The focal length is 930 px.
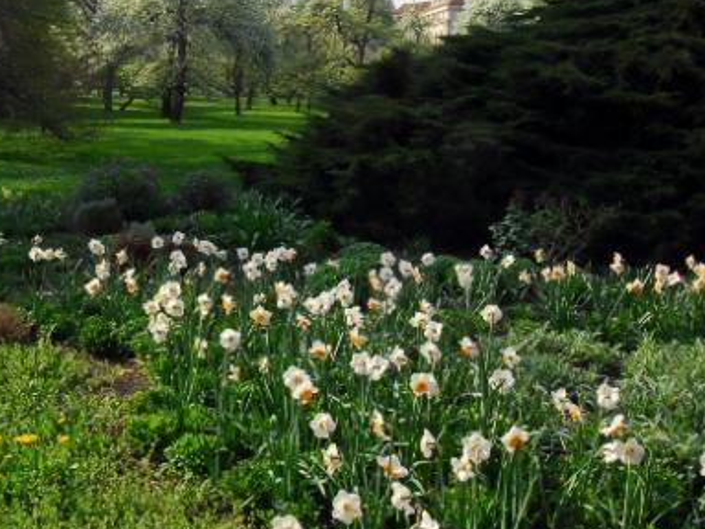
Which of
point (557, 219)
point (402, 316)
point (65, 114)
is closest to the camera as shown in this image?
point (402, 316)

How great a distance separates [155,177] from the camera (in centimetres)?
965

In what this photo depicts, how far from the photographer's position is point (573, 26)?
9.43 m

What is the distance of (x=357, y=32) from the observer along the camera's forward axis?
49.6 meters

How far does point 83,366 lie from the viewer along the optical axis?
5111mm

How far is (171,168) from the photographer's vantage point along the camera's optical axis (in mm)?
16051

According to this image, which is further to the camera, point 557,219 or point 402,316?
point 557,219

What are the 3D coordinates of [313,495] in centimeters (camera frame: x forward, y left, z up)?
(357, 16, -87)

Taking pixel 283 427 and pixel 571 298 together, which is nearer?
pixel 283 427

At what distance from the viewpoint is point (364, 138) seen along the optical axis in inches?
367

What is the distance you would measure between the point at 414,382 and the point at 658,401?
5.11 feet

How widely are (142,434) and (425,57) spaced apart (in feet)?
24.0

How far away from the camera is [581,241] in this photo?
782cm

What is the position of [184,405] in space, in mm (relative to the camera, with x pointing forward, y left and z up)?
(4254, 789, -652)

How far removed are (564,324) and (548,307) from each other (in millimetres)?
162

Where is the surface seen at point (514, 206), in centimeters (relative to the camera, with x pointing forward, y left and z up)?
(837, -135, 51)

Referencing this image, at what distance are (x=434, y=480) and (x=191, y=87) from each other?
1406 inches

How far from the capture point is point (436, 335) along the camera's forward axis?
403cm

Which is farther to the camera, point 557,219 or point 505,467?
point 557,219

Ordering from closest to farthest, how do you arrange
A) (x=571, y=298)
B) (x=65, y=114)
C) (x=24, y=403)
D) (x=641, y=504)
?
(x=641, y=504) < (x=24, y=403) < (x=571, y=298) < (x=65, y=114)

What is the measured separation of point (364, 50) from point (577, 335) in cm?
4706

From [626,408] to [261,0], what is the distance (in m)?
35.0

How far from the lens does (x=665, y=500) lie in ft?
11.6
